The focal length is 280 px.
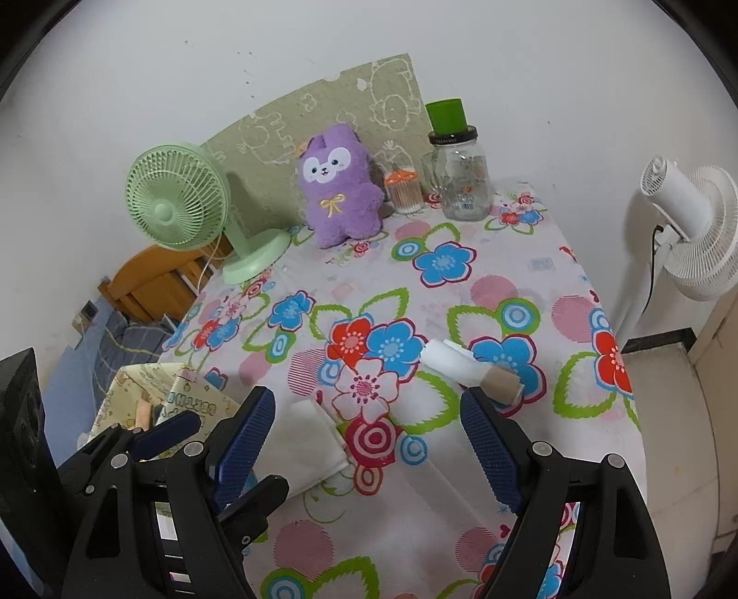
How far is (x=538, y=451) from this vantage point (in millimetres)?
68

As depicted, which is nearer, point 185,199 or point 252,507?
point 252,507

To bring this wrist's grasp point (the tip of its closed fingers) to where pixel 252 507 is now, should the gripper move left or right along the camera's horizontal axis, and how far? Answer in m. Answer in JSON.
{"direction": "left", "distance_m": 0.052}

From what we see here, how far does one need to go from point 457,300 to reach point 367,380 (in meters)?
0.13

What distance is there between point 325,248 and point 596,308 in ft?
1.39

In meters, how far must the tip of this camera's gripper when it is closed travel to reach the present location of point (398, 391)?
0.13

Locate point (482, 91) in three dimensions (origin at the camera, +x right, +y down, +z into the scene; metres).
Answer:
(0.201, -0.389, 0.346)

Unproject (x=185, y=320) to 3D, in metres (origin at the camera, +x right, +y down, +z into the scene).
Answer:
(-0.385, 0.011, 0.516)

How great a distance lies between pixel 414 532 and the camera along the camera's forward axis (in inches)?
6.38

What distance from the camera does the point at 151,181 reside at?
0.32 metres

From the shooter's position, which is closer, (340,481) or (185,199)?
(340,481)

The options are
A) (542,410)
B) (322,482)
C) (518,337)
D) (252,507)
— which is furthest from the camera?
(518,337)

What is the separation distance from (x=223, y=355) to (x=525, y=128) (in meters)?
0.65

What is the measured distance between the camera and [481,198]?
36.7cm

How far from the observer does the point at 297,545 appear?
6.90 inches

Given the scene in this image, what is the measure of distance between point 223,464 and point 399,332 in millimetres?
249

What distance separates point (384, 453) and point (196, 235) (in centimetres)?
44.9

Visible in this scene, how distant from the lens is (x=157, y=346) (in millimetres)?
840

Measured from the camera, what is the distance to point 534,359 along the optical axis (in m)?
0.22

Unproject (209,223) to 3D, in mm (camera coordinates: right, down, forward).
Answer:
(-268, -158, 413)

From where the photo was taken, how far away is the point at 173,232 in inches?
15.56

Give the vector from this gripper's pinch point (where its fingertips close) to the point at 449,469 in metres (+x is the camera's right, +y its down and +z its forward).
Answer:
(0.062, 0.082, 0.060)

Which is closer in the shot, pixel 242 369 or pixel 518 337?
pixel 518 337

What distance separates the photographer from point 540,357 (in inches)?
8.75

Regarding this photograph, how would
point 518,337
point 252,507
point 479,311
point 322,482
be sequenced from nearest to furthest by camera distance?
point 252,507, point 322,482, point 518,337, point 479,311

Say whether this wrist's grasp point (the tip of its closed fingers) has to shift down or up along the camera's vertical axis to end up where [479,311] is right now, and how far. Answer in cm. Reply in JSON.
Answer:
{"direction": "up", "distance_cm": 4.1}

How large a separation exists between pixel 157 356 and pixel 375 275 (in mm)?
891
